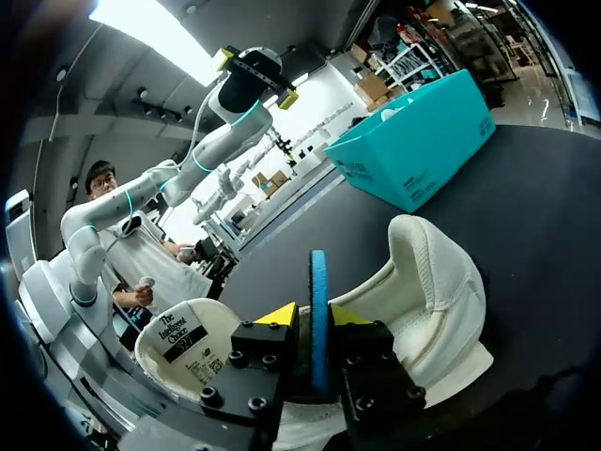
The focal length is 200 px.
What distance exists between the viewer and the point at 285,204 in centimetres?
133.5

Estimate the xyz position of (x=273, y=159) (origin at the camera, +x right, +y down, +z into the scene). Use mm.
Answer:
(-900, -1628, 4188)

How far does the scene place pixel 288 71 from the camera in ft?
11.720

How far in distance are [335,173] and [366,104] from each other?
6.272ft

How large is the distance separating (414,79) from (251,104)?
3696 mm

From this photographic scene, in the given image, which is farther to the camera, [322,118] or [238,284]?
[322,118]

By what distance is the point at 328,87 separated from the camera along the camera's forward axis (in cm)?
376.0

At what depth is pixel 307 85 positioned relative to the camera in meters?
3.741

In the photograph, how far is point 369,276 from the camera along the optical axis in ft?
0.815

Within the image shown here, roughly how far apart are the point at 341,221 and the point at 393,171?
0.215 m

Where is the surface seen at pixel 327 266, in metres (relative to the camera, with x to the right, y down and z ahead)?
(0.024, 0.061, 0.342)

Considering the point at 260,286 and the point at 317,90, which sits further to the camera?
the point at 317,90

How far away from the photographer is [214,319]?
3.81 inches

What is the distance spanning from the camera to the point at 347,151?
13.55 inches

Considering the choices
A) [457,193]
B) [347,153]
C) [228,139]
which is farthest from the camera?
[228,139]

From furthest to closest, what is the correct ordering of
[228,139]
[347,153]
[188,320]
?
[228,139] > [347,153] > [188,320]

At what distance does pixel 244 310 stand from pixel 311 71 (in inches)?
202.51

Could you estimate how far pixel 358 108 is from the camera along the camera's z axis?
3888mm

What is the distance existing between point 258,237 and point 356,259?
1.009 m

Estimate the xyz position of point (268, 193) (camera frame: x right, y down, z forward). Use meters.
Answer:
(-1.040, -0.876, 4.376)

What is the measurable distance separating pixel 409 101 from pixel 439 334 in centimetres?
51.1

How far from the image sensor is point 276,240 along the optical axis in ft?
2.415

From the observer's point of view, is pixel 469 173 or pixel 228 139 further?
pixel 228 139
